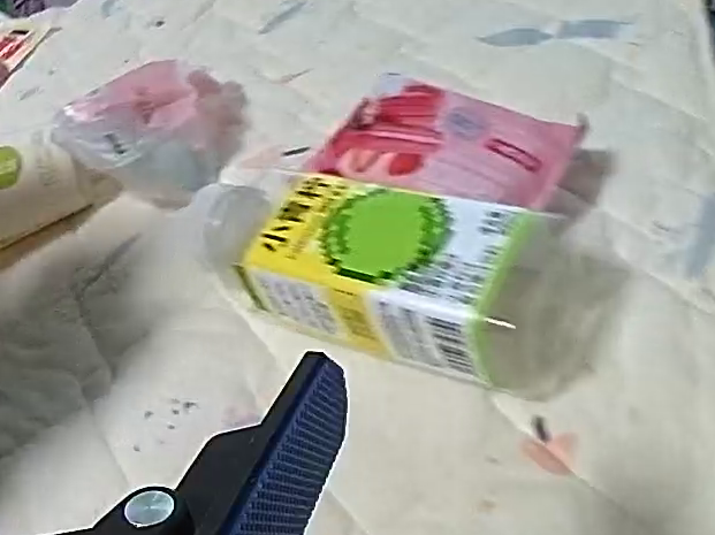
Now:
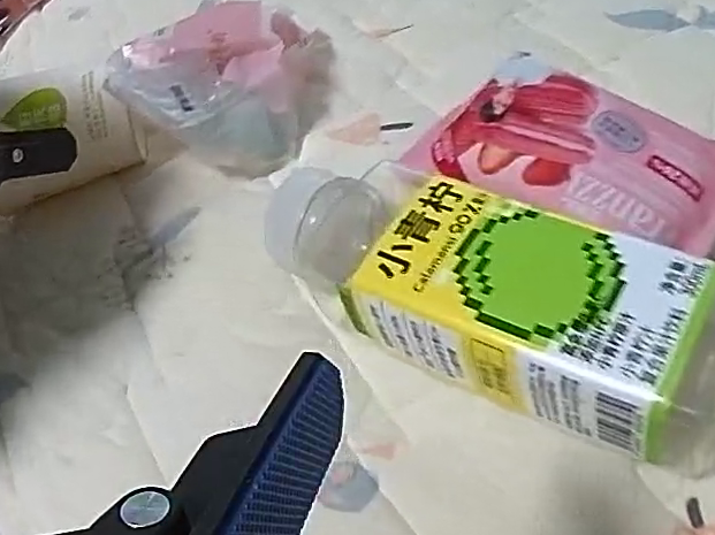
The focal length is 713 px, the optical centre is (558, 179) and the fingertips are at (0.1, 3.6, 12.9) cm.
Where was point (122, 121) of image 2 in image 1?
[69, 169]
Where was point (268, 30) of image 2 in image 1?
[185, 82]
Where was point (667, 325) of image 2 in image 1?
[484, 258]
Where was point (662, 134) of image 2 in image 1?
[502, 120]
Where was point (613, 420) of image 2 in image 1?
[448, 343]
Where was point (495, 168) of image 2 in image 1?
[365, 166]
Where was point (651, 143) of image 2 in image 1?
[491, 128]
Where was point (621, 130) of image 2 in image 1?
[466, 122]
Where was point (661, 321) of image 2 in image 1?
[479, 256]
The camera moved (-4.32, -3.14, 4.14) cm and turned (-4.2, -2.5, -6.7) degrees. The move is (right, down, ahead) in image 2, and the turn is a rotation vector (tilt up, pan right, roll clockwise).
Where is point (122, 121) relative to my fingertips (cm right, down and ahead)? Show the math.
In image 1: (69, 169)
Lens distortion: too large to triangulate
Estimated depth ~ 27.8 cm
Right of the camera ~ -19.7 cm
Down from the camera ~ -2.6 cm
Offset = (right, down, depth) - fingertips = (-19.7, -2.6, 27.8) - (0.1, 3.6, 12.9) = (-19.8, -6.2, 14.9) cm
Would closing now pinch that exact spot? no
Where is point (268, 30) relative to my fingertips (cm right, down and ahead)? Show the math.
In image 1: (185, 82)
Lens distortion: too large to triangulate
Estimated depth ~ 30.6 cm
Right of the camera ~ -13.4 cm
Down from the camera ~ -6.9 cm
Offset = (right, down, depth) - fingertips = (-13.4, -6.9, 30.6) - (0.1, 3.6, 12.9) = (-13.5, -10.5, 17.7) cm
Would closing now pinch that exact spot? no
